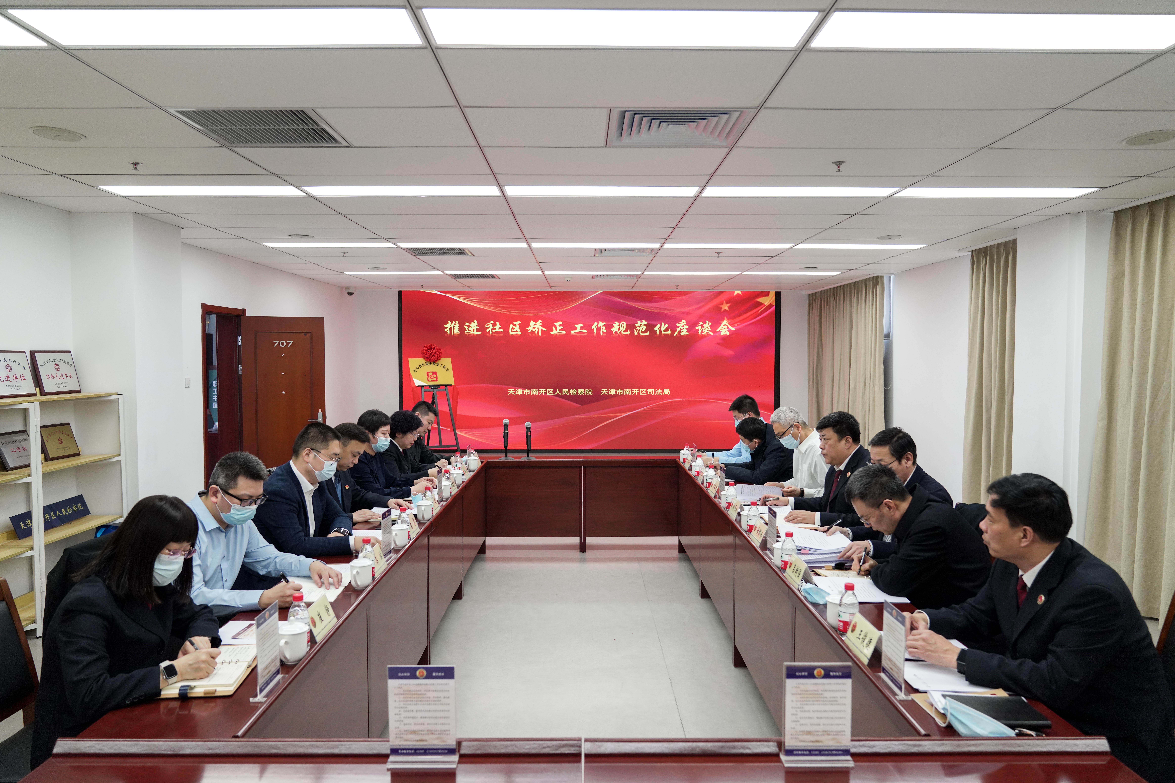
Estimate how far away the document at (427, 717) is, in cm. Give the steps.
Opposite edges: (422, 665), (422, 769)
Physical span across the line of sight ~ 23.2 cm
Span in the image = 769 - 665 = 104 px
Focal length ~ 780 px
Distance from the camera = focal length * physical span / span in the image = 780 * 23.2 / 104 = 174.0 cm
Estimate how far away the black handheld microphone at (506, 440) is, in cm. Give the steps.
Opposite edges: (505, 418), (505, 457)
Physical span across the line of sight ~ 33.8 cm
Span in the image = 457 - 418 = 39 px
Distance from the camera = focal length * physical span / span in the image = 780 * 33.8 / 39 = 676.0 cm
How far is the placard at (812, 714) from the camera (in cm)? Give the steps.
Opposite edges: (817, 662), (817, 767)
Physical span across the line of sight ~ 23.1 cm
Span in the image = 767 - 662 = 105 px
Distance from the camera = focal length * physical span / span in the image = 780 * 23.1 / 105 = 171.6 cm
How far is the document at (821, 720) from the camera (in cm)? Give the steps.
Opposite edges: (817, 662), (817, 767)
Physical span across the line of sight ~ 23.1 cm
Span in the image = 767 - 662 = 105 px
Distance from the camera = focal length * physical span / span in the image = 780 * 23.1 / 105 = 171.6 cm
